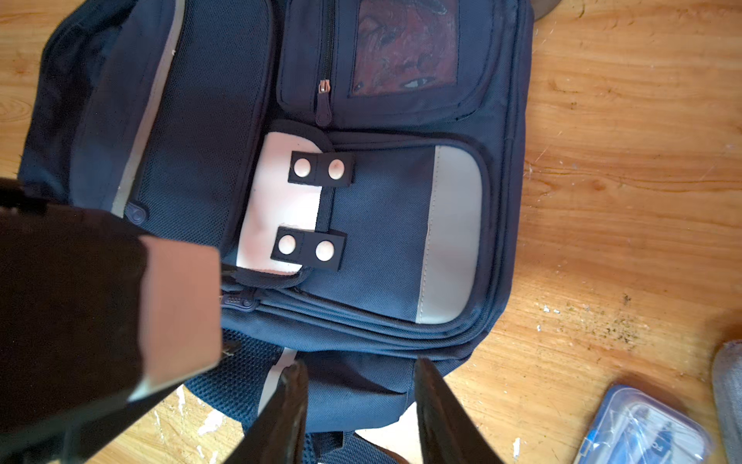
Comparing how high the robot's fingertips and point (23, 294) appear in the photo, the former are lower.
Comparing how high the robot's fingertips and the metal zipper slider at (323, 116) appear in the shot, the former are lower.
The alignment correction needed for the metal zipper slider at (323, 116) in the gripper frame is 28 millimeters left and 66 millimeters up.
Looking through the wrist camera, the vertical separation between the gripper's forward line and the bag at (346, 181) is 29 millimeters up.
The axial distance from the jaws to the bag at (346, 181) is 119 millimeters.
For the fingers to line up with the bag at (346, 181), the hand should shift 10 millimeters left.
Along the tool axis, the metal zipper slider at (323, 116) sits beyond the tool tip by 154 millimeters.
